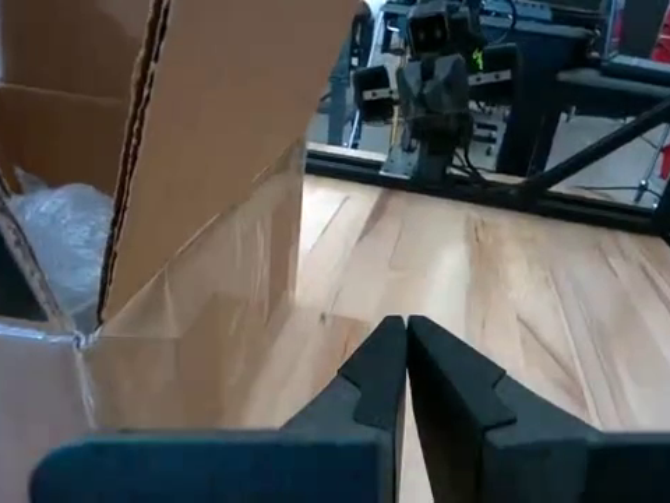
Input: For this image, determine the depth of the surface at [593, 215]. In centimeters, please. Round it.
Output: 67 centimeters
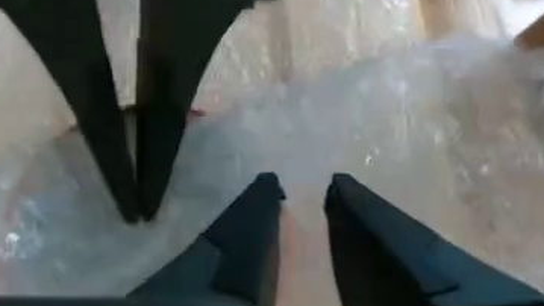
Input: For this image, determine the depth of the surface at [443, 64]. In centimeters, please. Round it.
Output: 27 centimeters
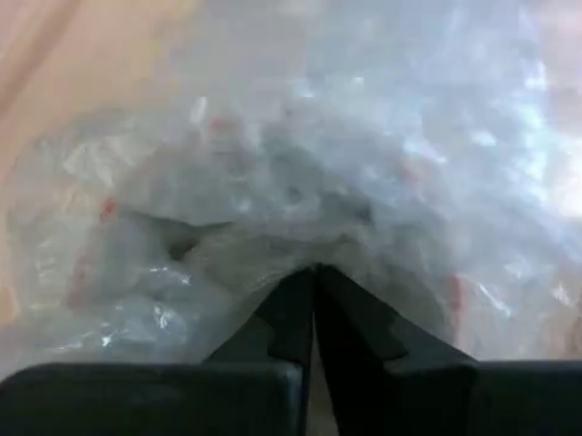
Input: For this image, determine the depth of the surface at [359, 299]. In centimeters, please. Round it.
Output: 8 centimeters
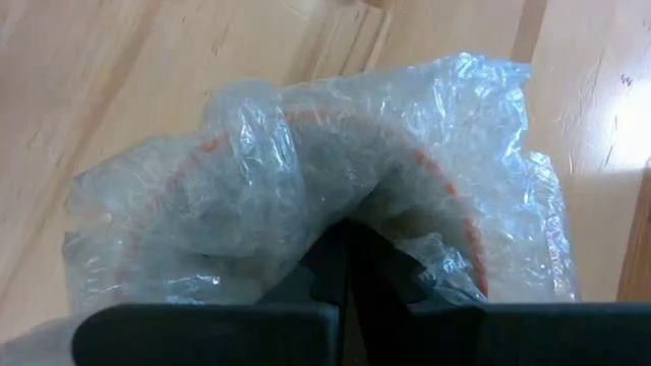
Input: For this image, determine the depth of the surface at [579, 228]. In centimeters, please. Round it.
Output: 15 centimeters
